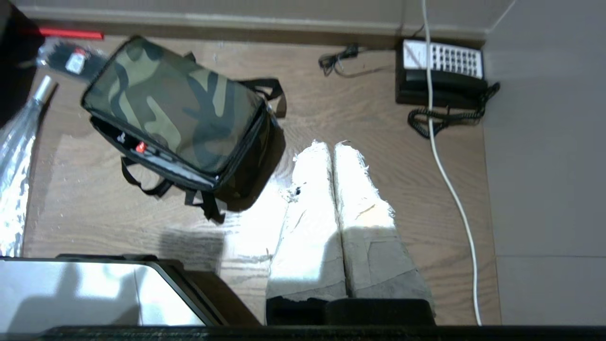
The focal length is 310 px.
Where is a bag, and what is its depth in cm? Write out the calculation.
Location: (186, 120)
Opposite edges: (88, 87), (264, 157)
Size in the image = √((264 - 88)² + (157 - 87)²) = 189 px
Actual size ≈ 36.5 cm
Depth = focal length × actual size / size in the image = 310 × 36.5 / 189 = 59.9 cm
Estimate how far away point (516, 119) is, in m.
0.631
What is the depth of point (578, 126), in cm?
48.2
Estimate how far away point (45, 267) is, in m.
0.426
